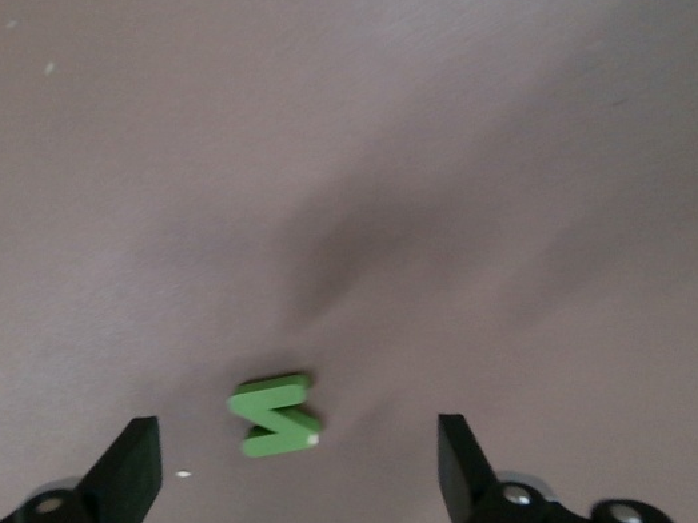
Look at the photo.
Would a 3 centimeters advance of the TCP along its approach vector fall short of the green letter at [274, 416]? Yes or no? yes
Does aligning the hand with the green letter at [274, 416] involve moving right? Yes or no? no
